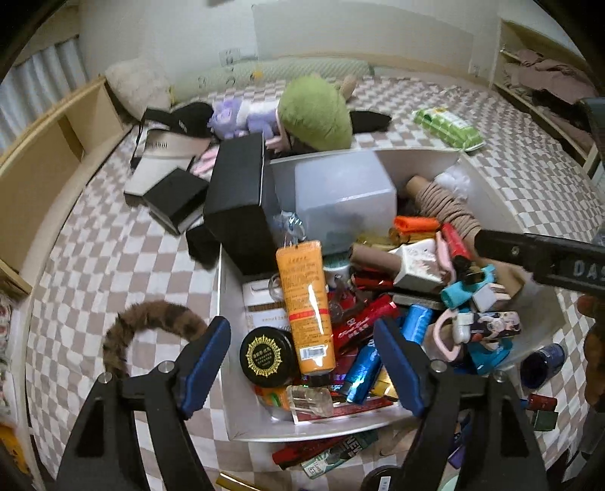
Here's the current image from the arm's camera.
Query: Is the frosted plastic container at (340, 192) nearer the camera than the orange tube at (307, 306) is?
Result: No.
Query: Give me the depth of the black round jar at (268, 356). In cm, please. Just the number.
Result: 15.8
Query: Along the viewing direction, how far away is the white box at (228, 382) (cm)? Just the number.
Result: 13.4
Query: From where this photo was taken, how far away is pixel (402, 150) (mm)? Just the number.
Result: 244
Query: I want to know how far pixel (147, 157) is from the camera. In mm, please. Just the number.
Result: 385
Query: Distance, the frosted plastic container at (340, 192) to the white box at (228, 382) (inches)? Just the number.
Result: 7.0
